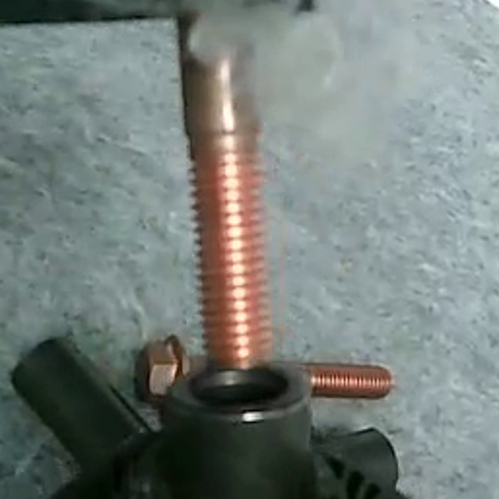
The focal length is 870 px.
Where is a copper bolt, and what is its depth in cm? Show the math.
Pixel: (218, 109)
Edge pixels: (215, 56), (243, 366)
Apparent size = sqrt((243 - 215)^2 + (366 - 56)^2) = 311 px
Actual size ≈ 4.0 cm
Depth = focal length * actual size / apparent size = 870 * 4.0 / 311 = 11.2 cm
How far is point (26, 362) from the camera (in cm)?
21.1
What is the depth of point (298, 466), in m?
0.111
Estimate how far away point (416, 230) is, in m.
0.312
